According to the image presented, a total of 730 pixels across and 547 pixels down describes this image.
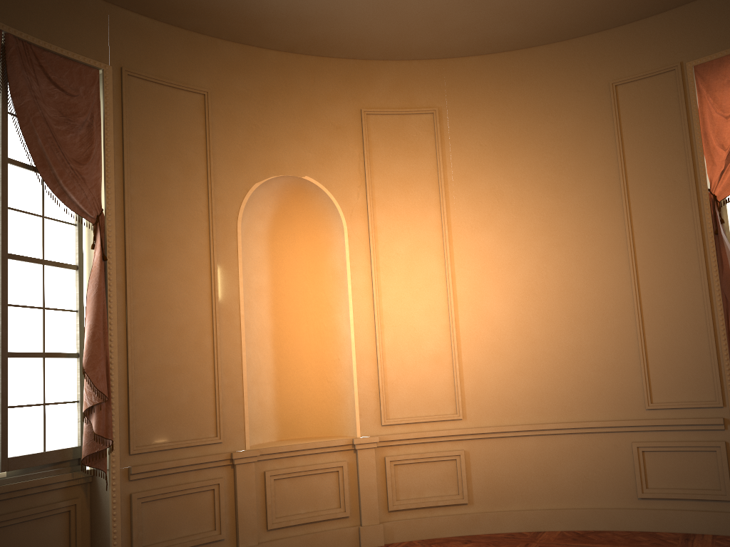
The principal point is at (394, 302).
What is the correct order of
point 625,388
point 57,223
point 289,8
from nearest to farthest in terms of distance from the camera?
point 57,223, point 289,8, point 625,388

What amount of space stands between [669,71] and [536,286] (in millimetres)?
2087

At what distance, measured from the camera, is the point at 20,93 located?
13.3 feet

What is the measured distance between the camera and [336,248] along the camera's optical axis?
564cm

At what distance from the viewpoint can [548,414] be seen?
213 inches

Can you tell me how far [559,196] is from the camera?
18.3 ft

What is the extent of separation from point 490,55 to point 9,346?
4562 millimetres

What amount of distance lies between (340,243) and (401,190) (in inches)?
28.8

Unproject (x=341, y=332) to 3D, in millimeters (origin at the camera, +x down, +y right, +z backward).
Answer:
(267, -468, -5568)

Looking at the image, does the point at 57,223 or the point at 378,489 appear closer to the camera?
the point at 57,223

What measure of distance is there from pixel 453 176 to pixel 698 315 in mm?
2370

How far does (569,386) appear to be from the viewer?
17.7ft

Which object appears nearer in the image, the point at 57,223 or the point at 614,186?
the point at 57,223

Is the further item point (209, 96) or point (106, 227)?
point (209, 96)

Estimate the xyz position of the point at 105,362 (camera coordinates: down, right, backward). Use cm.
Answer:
(40, -193, -423)

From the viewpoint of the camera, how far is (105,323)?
14.1 feet

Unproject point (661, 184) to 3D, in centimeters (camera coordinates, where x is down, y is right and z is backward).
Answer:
(-98, 222, -524)

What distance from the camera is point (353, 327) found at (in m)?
5.43

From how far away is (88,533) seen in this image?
4.34m

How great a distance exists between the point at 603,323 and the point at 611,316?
0.27ft

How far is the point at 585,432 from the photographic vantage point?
5334 millimetres

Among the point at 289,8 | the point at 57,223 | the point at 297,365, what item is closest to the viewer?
the point at 57,223

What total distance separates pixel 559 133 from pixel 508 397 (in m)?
2.38
